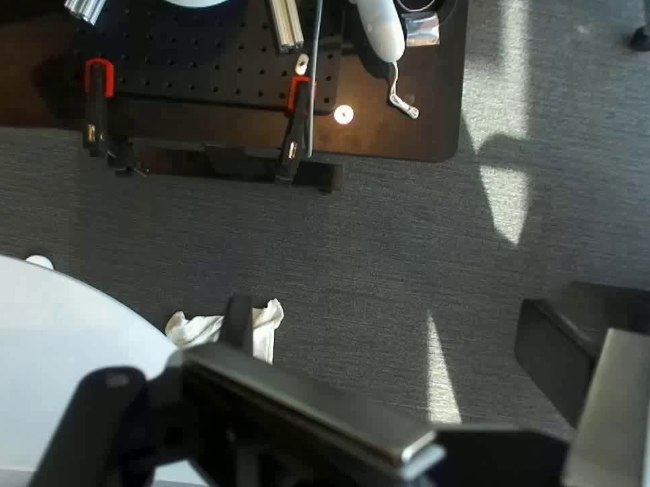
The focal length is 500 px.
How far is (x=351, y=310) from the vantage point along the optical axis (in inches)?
54.26

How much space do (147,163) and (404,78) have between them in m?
0.918

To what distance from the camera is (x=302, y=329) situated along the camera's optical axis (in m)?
1.365

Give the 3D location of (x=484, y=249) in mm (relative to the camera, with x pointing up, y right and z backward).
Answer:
(-18, 442, -1417)

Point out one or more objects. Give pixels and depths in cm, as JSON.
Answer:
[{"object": "crumpled white cloth", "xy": [197, 328], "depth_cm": 133.0}]

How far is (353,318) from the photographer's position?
137.8cm

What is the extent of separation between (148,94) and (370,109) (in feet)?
0.855

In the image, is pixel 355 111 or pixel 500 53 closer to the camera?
pixel 355 111

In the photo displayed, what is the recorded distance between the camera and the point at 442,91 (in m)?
0.610

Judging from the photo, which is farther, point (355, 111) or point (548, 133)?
point (548, 133)

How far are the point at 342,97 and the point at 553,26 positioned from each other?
1137mm

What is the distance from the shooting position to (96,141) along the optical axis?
0.536 metres

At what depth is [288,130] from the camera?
1.856 ft

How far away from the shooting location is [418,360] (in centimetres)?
139.3

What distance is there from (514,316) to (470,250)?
22.1 cm

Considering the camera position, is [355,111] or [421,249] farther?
[421,249]

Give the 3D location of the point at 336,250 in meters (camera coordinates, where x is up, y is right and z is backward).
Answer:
(-0.020, 0.029, -1.378)

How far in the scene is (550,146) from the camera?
1.441m
